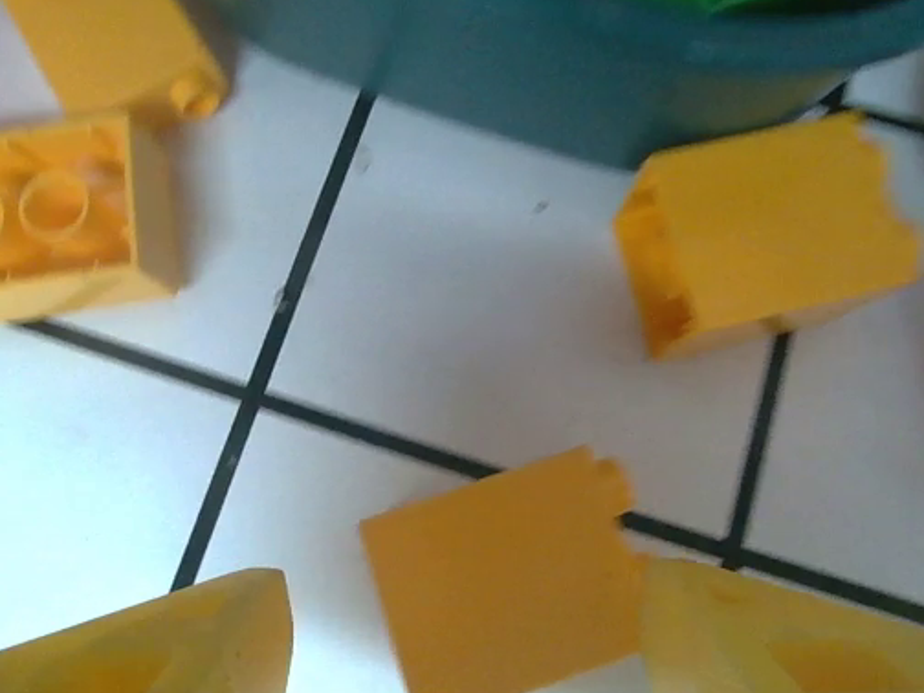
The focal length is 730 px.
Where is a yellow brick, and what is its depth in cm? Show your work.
Position in the image: (495, 596)
Endpoints: (388, 625), (627, 548)
Apparent size = √((627 - 388)² + (625 - 548)²) = 251 px
Physical size ≈ 4.1 cm
Depth = focal length × physical size / apparent size = 730 × 4.1 / 251 = 11.9 cm
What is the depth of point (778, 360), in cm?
14.7
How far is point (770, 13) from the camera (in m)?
0.123
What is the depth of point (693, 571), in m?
0.084
